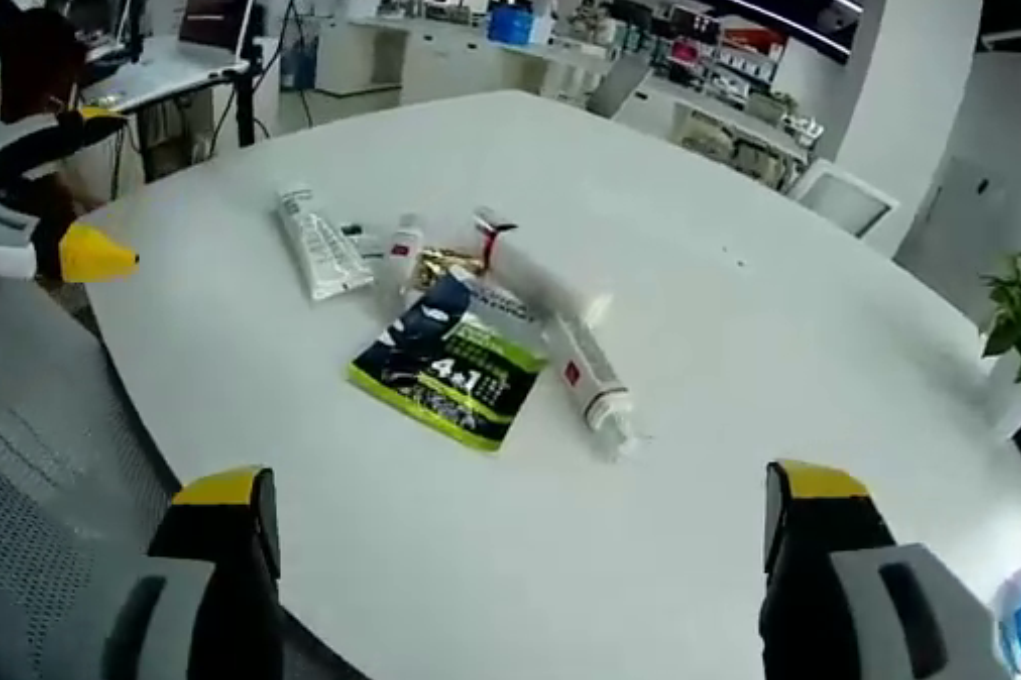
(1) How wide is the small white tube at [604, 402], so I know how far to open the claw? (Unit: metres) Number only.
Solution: 0.035
